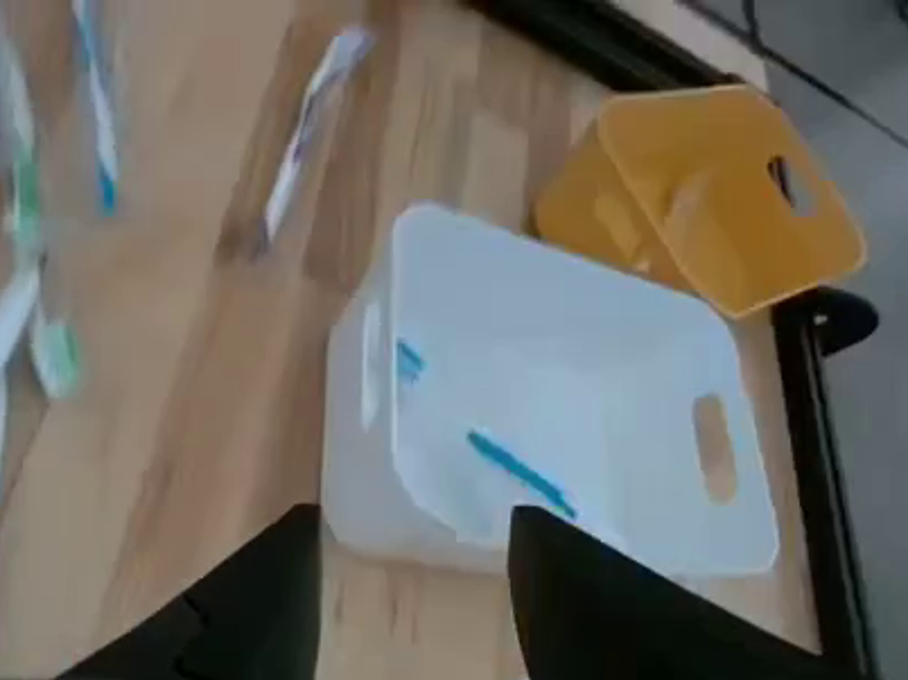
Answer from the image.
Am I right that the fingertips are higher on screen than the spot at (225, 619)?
yes
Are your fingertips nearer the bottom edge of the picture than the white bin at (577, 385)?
yes
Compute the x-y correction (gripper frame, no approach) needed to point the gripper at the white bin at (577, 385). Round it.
right 12 centimeters; down 8 centimeters
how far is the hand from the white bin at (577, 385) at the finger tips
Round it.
33 centimeters
